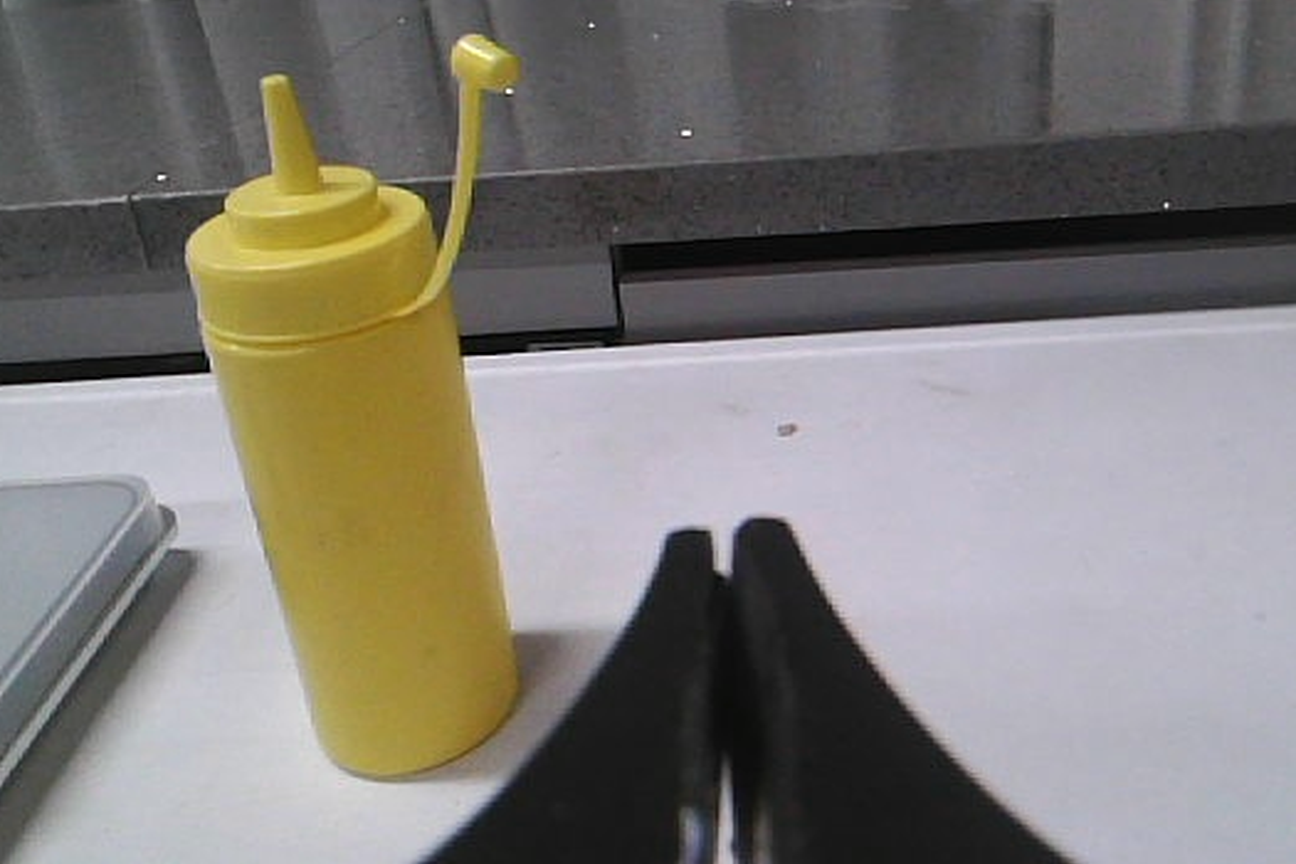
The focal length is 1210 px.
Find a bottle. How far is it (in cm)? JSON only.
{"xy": [319, 270], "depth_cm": 29.6}
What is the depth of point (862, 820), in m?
0.068
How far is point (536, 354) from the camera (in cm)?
61.6
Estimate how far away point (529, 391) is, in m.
0.581
